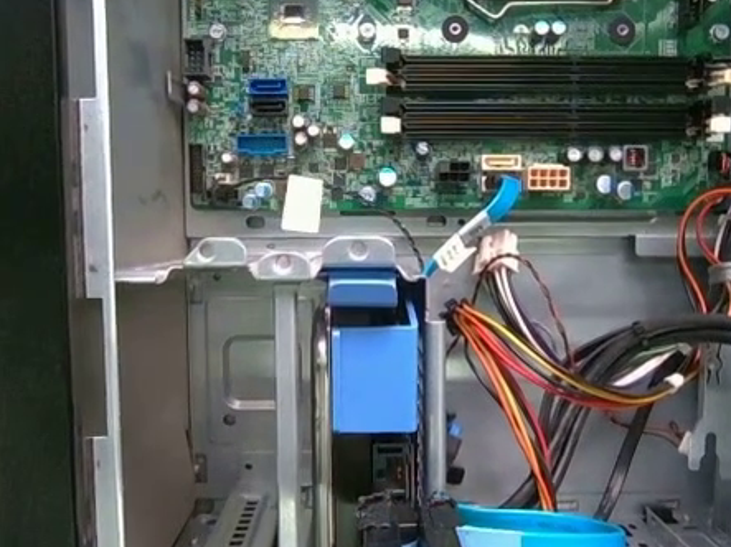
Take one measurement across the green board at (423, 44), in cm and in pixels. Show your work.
Actual span ≈ 23.8 cm
Edge pixels: (208, 44), (728, 44)
Apparent span = 728 - 208 = 520 px
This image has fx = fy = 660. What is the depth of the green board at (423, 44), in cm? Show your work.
Depth = focal length × actual span / apparent span = 660 × 23.8 / 520 = 30.2 cm
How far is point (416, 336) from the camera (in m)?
0.163
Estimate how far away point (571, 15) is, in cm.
29.6
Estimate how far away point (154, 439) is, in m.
0.253
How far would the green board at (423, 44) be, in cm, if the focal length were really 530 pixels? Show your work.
Depth = focal length × actual span / apparent span = 530 × 23.8 / 520 = 24.3 cm
